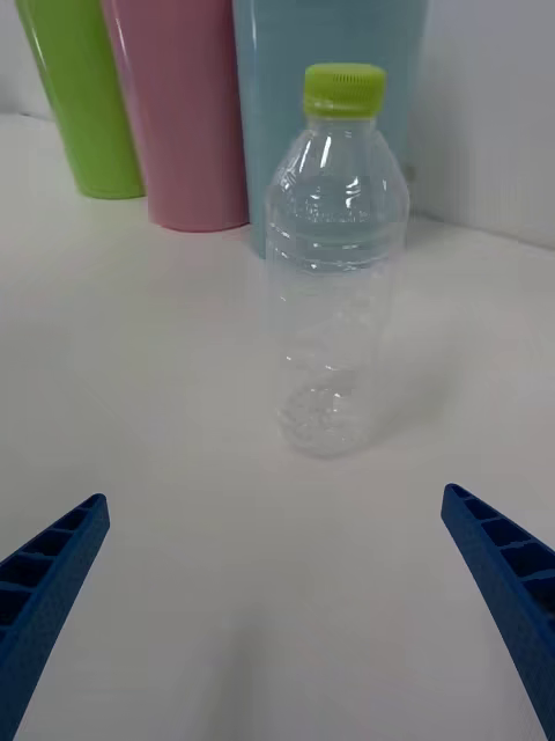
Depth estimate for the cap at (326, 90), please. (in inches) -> 6.5
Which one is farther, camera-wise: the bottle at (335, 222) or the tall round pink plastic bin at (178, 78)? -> tall round pink plastic bin
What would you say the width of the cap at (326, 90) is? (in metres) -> 0.021
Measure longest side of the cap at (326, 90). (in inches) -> 1.2
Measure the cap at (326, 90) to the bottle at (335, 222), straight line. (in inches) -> 2.0
